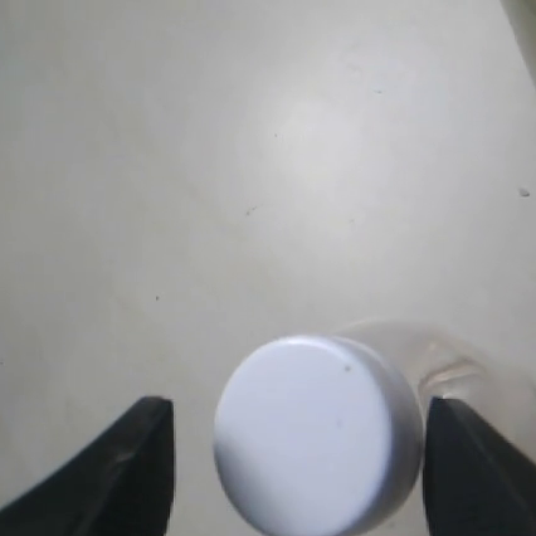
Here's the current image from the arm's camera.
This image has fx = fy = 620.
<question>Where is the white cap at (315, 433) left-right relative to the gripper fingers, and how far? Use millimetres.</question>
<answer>Right: 2 millimeters</answer>
